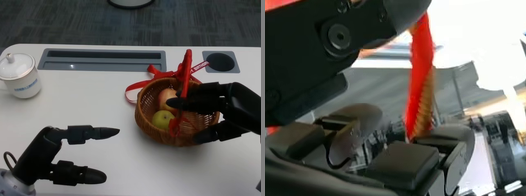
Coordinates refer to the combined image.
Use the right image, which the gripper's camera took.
Query: Range to pixel column 488, row 174? [centimetres] A rough figure will do. Spell it out.
Result: one hundred forty-eight centimetres
Query: Let me know whether pixel column 364, row 13 is farther from the camera than 4.2 centimetres. True or false?
Result: true
Query: How far back from the lens is pixel column 475, row 47? [centimetres] A rough figure will do. Spell it out.
Result: fifty-five centimetres
Query: camera to pixel column 477, row 164 distance pls
[centimetres] A rough figure will do. Spell it out.
Result: one hundred fifty centimetres
